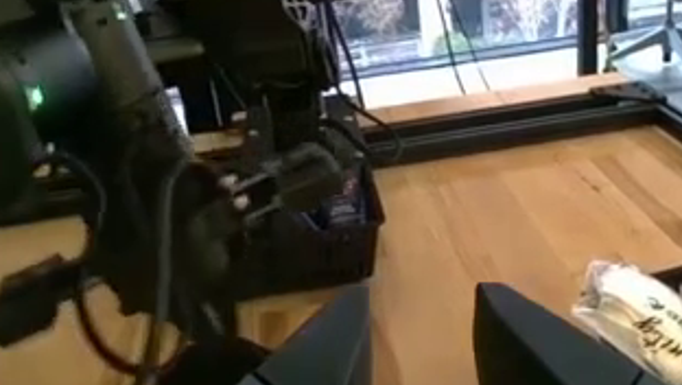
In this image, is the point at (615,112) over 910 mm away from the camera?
no
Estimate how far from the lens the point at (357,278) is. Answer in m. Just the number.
0.521
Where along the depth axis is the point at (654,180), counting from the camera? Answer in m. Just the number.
0.605
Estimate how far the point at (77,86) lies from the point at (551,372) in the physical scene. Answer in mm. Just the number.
266
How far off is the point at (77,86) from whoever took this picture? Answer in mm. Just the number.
297
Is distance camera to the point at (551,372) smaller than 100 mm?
yes
